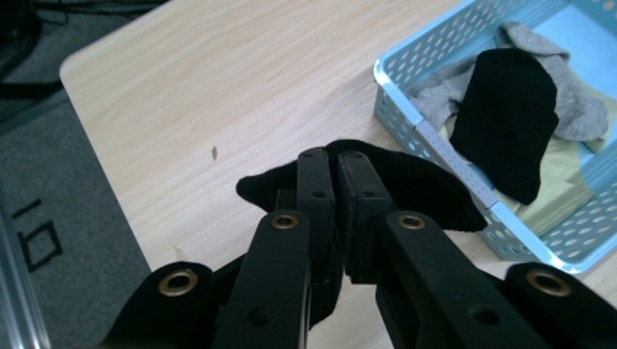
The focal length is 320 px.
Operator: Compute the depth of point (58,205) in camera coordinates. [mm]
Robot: Point (58,205) appears at a camera distance of 1035 mm.
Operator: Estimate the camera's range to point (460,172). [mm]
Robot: The depth of point (460,172) is 230 mm.
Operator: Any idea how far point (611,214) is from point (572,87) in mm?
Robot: The real-world distance between point (611,214) and point (572,87) is approximately 137 mm.
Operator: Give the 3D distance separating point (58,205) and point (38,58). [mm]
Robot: The distance separating point (58,205) and point (38,58) is roughly 602 mm.
